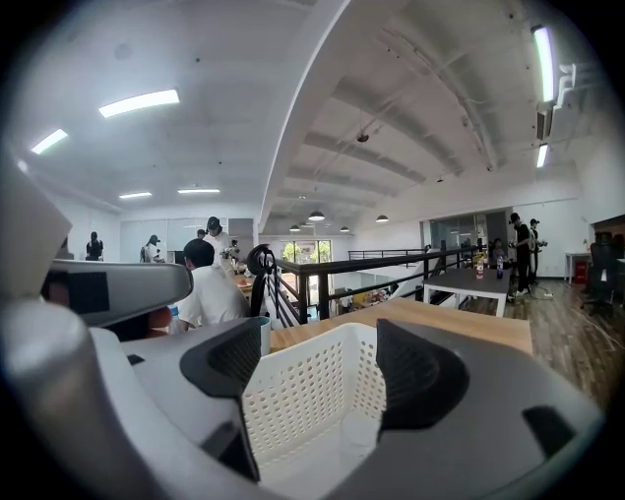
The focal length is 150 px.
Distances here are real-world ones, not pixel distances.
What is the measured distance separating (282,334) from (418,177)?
6192 millimetres

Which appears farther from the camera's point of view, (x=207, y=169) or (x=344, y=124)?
(x=207, y=169)

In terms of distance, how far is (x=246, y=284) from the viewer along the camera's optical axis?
1.410 m

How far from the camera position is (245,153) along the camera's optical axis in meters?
3.210

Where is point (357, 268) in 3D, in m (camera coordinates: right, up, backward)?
(0.334, -0.136, -1.070)

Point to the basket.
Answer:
[303, 392]

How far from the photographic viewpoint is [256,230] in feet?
17.098

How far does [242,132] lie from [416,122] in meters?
3.587

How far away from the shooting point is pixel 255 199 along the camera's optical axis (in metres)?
4.945

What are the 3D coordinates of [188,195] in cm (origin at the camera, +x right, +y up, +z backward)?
(-414.7, 179.8, -401.3)

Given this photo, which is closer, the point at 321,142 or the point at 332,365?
the point at 332,365

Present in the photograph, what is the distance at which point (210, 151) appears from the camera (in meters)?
2.876

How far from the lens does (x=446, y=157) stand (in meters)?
2.891

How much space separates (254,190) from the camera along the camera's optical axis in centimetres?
486.1

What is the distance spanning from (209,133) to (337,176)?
3.839m

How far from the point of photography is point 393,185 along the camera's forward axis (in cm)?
506.9

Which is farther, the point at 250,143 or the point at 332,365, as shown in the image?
the point at 250,143

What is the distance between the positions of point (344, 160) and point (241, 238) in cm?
421.0
